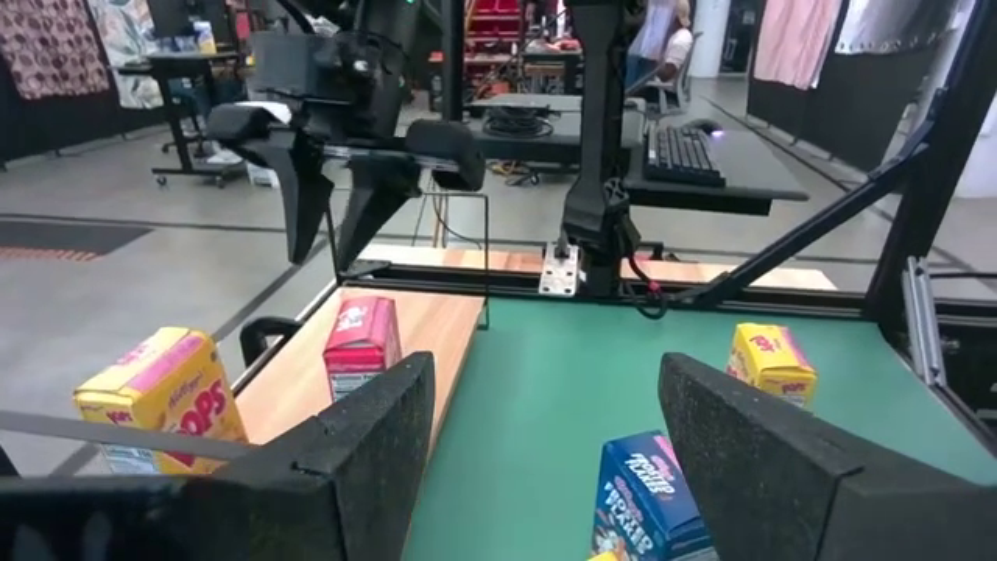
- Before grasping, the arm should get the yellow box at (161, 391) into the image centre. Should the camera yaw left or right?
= left
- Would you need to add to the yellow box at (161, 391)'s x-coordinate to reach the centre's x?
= yes
